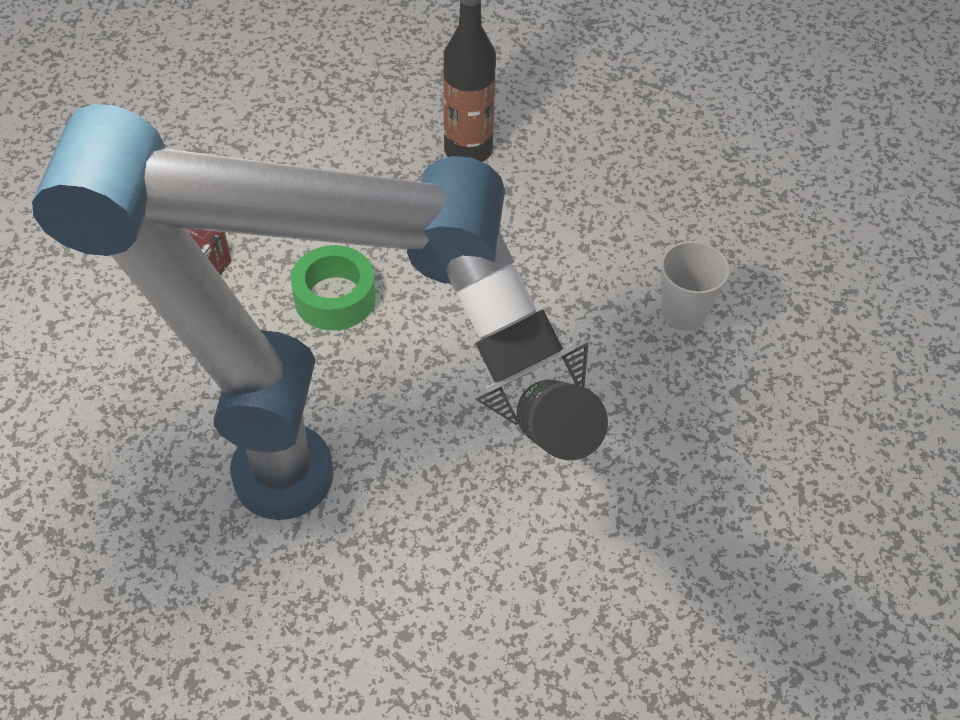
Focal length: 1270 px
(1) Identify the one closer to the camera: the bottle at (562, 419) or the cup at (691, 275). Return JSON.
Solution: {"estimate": "bottle"}
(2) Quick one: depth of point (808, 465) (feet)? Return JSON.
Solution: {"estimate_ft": 5.4}
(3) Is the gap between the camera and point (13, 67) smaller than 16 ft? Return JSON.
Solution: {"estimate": true}
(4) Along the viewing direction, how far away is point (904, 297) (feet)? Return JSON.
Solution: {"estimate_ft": 5.9}
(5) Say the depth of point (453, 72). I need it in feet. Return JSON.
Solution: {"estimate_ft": 5.9}
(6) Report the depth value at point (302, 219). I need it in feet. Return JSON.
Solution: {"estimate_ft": 4.2}
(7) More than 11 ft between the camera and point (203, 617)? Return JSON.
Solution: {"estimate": false}
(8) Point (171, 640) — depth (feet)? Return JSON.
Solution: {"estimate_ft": 4.9}
